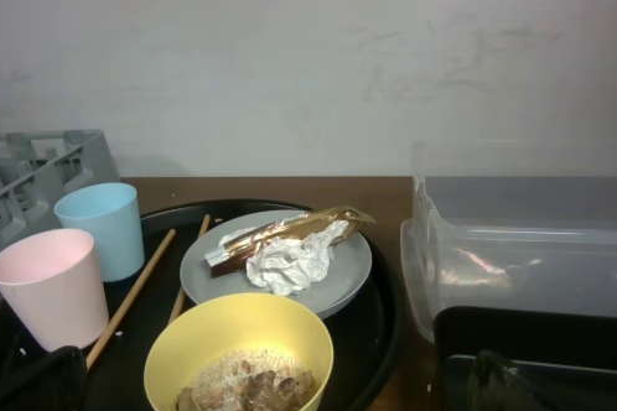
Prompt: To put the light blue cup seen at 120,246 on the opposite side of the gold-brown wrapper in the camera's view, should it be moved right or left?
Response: right

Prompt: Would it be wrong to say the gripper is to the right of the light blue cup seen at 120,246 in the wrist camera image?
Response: no

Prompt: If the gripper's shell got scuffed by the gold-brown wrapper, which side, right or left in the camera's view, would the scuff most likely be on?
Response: left

